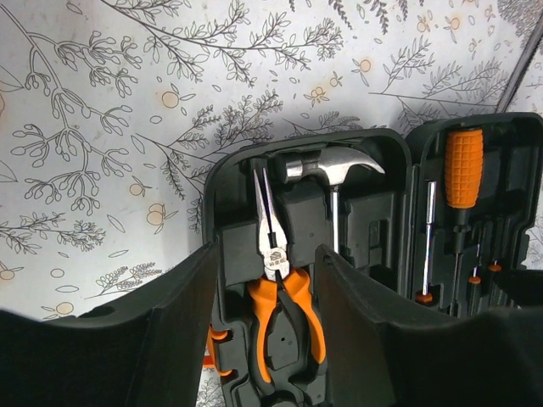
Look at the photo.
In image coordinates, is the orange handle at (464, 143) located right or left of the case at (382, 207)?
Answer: right
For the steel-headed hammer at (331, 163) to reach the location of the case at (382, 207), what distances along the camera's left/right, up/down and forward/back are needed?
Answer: right: 4.0 centimetres, down: 2.8 centimetres, forward: 2.3 centimetres
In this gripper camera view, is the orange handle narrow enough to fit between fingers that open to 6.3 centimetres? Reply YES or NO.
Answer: YES
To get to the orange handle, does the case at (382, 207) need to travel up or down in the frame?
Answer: up
